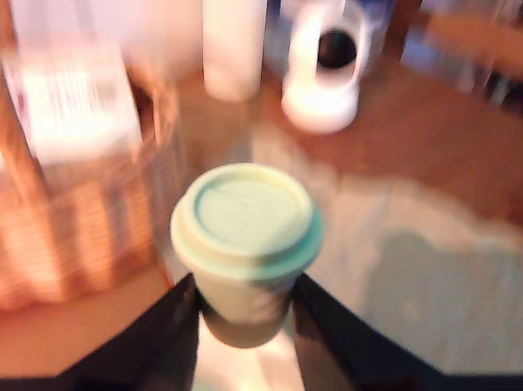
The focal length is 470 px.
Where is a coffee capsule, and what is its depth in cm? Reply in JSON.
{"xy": [245, 238], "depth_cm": 10.1}
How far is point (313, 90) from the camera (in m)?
0.487
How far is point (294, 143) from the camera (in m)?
0.498
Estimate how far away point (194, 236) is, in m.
0.101
